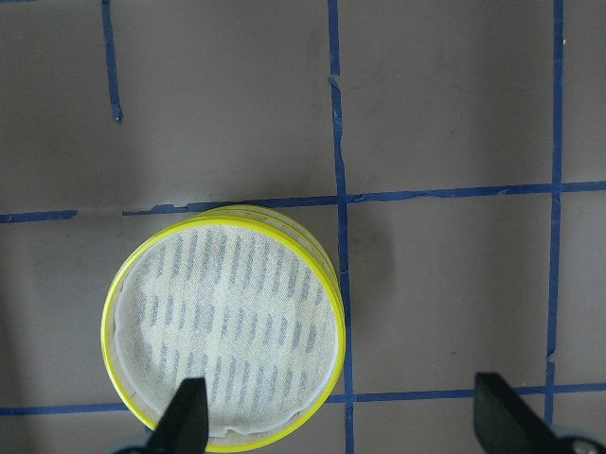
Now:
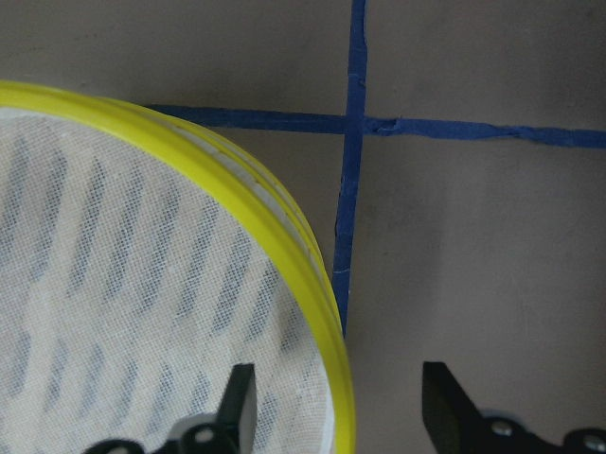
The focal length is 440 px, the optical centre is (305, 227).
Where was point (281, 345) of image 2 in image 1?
[315, 302]
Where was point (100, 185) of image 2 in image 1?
[240, 244]
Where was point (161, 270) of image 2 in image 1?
[264, 274]
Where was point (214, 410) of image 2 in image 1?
[290, 332]
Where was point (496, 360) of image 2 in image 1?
[433, 312]
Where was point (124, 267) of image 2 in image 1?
[250, 275]
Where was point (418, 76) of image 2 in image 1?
[369, 173]
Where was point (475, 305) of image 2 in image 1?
[416, 284]
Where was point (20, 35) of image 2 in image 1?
[181, 176]
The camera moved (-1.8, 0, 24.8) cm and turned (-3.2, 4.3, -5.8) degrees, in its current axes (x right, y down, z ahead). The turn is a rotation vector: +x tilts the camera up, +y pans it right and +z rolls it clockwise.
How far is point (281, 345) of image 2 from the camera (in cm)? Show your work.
Match in image 1: (315, 302)
Lens distortion: small
Corrected for the turn = (315, 302) rotated by (3.2, -4.3, 5.8) degrees = (276, 276)
Shift in y = 276 - 345 = -69 px
Pixels from centre = 276 - 227 = 49 px
Depth = (focal length · move down - pixels from centre · move ahead) / shift = (440 · 0 - 49 · 24.8) / (-69) = (0 - 1215.2) / (-69) = -1215.2 / (-69) = 17.6 cm
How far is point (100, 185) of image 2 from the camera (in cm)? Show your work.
Match in image 1: (240, 244)
Lens distortion: small
Corrected for the turn = (240, 244) rotated by (3.2, -4.3, 5.8) degrees = (206, 211)
Shift in x = 206 - 100 = 106 px
Pixels from centre = 206 - 305 = -99 px
Depth = (focal length · move right - pixels from centre · move ahead) / shift = (440 · (-1.8) - (-99) · 24.8) / 106 = (-792 - (-2455.2)) / 106 = 1663.2 / 106 = 15.7 cm
